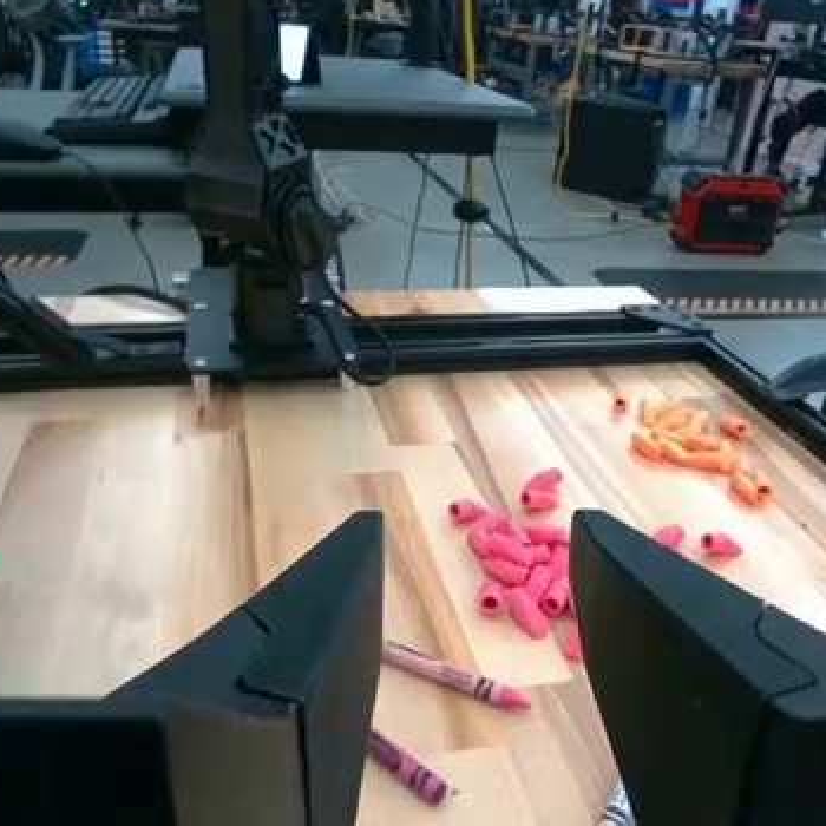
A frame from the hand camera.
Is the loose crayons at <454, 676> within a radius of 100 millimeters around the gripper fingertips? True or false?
false

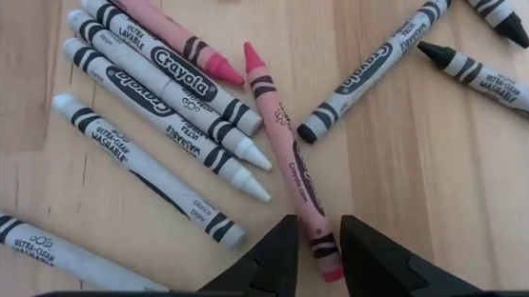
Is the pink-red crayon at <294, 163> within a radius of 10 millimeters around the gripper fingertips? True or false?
false

